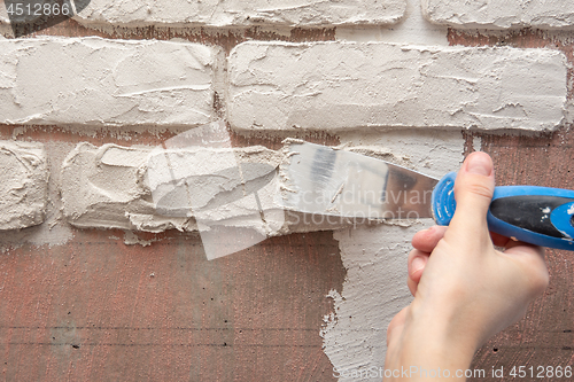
Operator: what is distance of the metal blade of spatula to the camera
Give it in inches. Number only.
Robot: 11.0
Operator: Estimate how far from the lens pixel <462, 127> is. Give it in inches. Number only.
Robot: 11.4
Operator: does the plastered brick at pixel <393, 87> exceed 20 in in distance from the camera
Robot: No.
